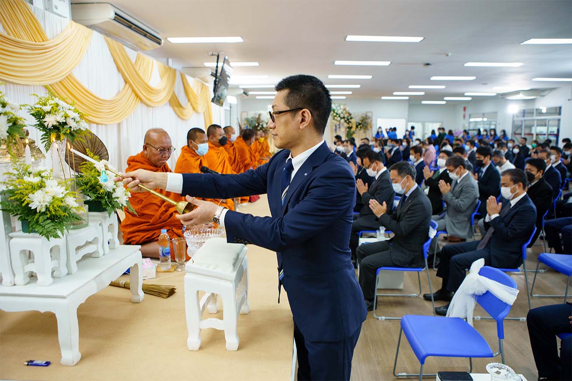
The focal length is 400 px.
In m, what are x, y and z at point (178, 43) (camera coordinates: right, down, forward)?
(-1.94, -2.65, 7.14)

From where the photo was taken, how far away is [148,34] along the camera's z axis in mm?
5820

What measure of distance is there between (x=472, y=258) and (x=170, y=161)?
662 cm

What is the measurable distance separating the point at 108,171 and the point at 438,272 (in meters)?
3.20

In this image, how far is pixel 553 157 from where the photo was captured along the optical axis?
8.13 m

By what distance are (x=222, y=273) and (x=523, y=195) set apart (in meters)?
2.81

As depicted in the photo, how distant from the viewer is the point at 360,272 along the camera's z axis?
3.54 m

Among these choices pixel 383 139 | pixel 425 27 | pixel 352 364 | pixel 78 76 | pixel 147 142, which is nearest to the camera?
pixel 352 364

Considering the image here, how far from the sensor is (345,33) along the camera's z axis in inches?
237

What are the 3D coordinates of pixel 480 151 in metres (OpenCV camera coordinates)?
(2.82, -0.56, 5.72)

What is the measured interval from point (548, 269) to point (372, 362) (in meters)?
3.11

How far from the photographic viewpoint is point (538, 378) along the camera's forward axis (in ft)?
7.99

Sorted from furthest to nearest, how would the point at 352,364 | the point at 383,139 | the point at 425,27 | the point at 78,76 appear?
the point at 383,139, the point at 425,27, the point at 78,76, the point at 352,364

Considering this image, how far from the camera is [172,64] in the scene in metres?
9.53

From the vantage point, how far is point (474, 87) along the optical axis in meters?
13.4

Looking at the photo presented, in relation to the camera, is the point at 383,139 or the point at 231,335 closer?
the point at 231,335

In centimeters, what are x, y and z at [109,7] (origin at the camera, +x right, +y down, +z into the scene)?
(-215, -224, 484)

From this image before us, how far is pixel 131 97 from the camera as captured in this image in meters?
5.97

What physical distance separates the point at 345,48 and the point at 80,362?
6.68 meters

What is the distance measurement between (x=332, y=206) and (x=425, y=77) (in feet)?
35.0

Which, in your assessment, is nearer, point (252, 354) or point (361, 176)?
point (252, 354)

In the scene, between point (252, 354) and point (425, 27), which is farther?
point (425, 27)

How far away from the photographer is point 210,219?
149cm
